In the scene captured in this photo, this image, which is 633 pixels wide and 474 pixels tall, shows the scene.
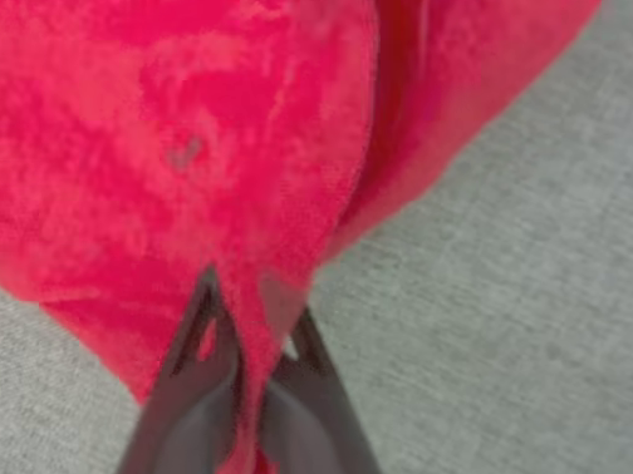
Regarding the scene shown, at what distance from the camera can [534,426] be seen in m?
0.137

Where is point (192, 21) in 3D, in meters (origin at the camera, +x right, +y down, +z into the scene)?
(-0.023, -0.039, 0.110)

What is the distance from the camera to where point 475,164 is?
12.4 cm

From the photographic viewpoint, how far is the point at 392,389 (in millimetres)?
133

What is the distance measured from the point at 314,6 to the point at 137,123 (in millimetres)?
39

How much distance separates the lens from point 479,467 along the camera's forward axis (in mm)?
139

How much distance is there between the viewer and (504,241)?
0.127 meters

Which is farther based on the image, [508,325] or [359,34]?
[508,325]

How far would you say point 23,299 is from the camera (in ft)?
0.405

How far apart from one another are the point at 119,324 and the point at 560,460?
9.9cm

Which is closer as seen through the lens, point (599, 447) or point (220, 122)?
point (220, 122)

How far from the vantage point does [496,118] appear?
0.122m

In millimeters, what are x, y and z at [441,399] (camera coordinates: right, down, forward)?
(26, 34, 134)

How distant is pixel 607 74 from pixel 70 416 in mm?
132

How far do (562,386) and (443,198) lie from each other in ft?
0.157

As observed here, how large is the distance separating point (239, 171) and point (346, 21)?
32 millimetres

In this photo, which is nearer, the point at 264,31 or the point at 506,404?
the point at 264,31

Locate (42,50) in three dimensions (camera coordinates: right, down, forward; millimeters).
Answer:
(-52, -36, 112)

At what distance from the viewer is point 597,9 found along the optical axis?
0.120m

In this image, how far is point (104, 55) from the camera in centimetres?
11.2

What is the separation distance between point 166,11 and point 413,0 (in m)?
0.044
